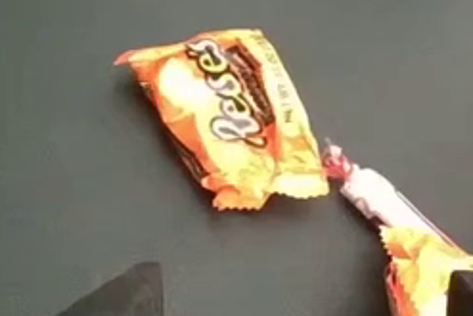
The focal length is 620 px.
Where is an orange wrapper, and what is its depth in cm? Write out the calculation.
Position in the image: (226, 117)
Endpoints: (186, 41), (289, 196)
Size in pixels = sqrt((289 - 186)**2 + (196 - 41)**2) = 186 px
True size ~ 6.2 cm
Distance = focal length * true size / size in pixels = 620 * 6.2 / 186 = 20.7 cm
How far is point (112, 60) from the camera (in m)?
0.223
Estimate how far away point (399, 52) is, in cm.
25.4
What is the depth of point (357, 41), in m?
0.253
